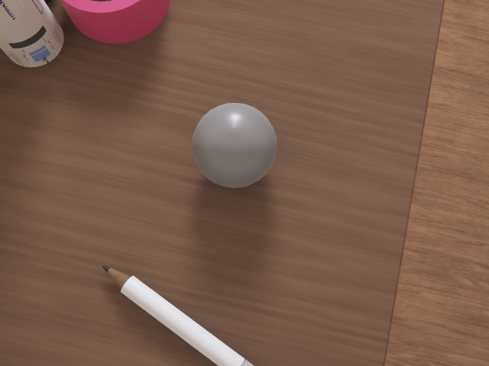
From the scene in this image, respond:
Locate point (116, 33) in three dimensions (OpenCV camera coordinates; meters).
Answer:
(-0.112, -0.131, 0.445)

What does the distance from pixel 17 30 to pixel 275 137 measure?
0.22 metres

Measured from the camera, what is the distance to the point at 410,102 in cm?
44.5

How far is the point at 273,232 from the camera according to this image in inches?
16.36

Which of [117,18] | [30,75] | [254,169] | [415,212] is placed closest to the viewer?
[254,169]

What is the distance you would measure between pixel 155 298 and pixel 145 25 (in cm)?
23.8

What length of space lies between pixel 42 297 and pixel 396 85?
0.35 metres

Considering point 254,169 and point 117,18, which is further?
point 117,18

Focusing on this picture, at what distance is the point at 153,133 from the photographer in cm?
43.9

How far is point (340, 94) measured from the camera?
0.45 metres

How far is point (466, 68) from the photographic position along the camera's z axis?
57.60 inches

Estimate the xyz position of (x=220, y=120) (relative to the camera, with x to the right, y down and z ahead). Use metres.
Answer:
(-0.018, -0.046, 0.373)

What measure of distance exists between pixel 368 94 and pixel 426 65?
0.197 feet

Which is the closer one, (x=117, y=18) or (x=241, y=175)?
(x=241, y=175)

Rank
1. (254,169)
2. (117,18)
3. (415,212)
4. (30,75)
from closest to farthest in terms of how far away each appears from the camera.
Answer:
(254,169)
(117,18)
(30,75)
(415,212)

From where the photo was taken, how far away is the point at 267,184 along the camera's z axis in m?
0.43

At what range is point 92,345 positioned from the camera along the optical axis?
0.39 meters

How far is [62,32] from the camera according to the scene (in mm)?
455

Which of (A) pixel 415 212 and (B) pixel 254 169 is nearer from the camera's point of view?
(B) pixel 254 169

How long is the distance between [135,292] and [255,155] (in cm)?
14.0

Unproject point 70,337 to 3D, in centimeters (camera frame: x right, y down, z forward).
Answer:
(-13.5, 12.0, 39.5)

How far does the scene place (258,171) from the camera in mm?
382

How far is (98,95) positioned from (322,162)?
20.4cm
